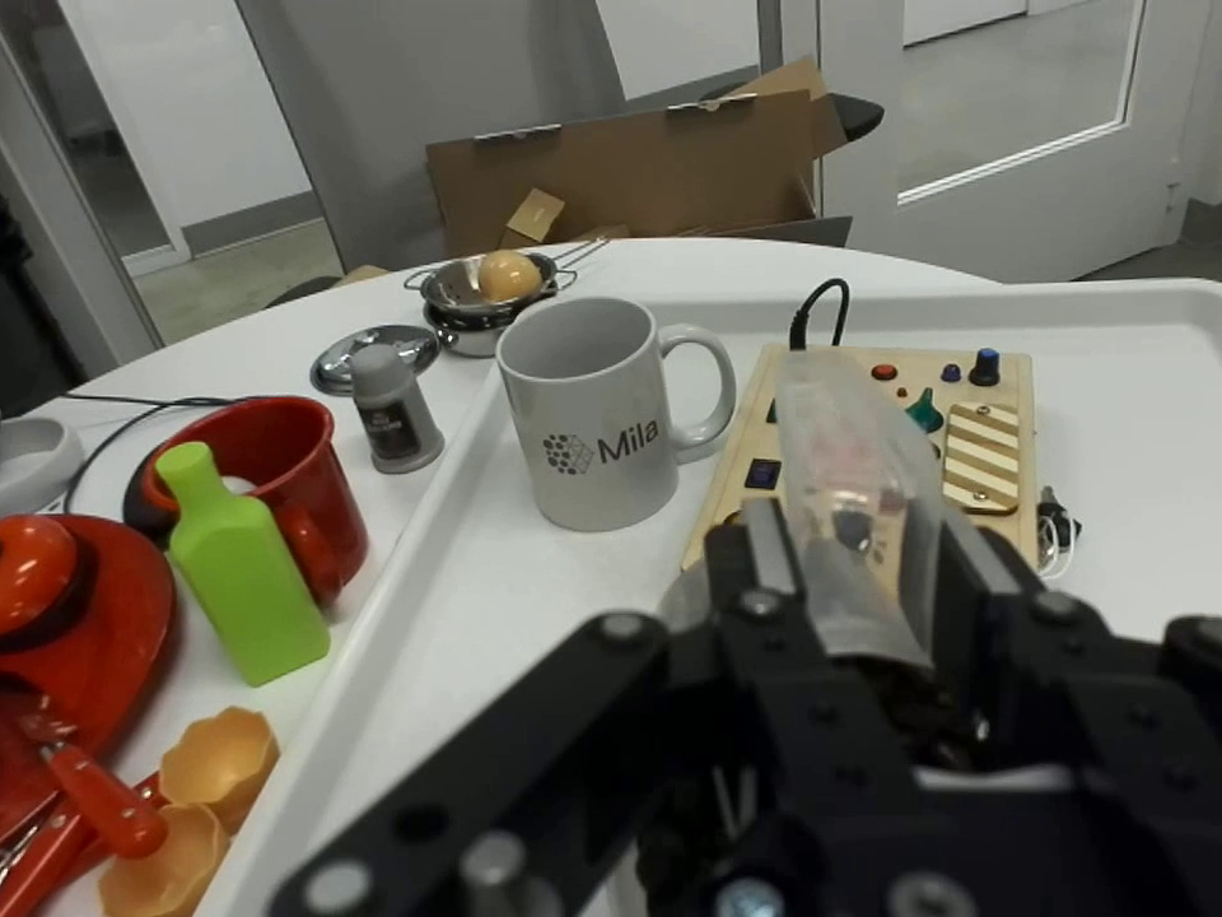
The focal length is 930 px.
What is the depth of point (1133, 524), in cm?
46.4
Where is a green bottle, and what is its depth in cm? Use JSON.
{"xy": [229, 552], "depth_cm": 40.3}
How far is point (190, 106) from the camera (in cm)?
216.6
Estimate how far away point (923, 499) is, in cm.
16.0
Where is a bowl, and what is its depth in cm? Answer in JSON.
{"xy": [218, 766], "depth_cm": 37.6}
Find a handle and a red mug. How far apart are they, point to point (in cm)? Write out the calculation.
Handle: pixel (676, 335), depth ≈ 48.5 cm
Red mug: pixel (269, 434), depth ≈ 49.3 cm
Offset across the image ≈ 22.1 cm
Depth offset = 49.3 - 48.5 = 0.8 cm
Straight-line distance = √(offset across the image² + depth offset²) = √(22.1² + 0.8²) = 22.1 cm
